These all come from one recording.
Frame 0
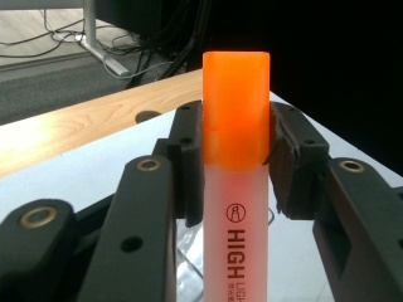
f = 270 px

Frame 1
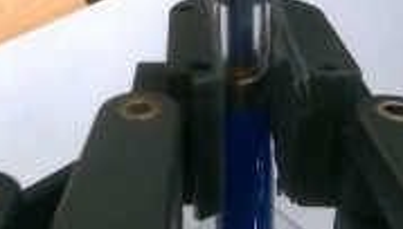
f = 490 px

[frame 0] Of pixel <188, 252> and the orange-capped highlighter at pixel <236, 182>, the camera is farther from pixel <188, 252>.
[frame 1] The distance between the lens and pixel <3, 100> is 261 millimetres.
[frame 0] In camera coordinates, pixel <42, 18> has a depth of 1903 millimetres.
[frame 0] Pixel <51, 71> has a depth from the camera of 1508 millimetres.
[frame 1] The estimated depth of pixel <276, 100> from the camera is 98 millimetres.
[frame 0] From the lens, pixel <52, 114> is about 386 millimetres away.
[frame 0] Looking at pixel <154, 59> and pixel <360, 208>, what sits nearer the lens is pixel <360, 208>.
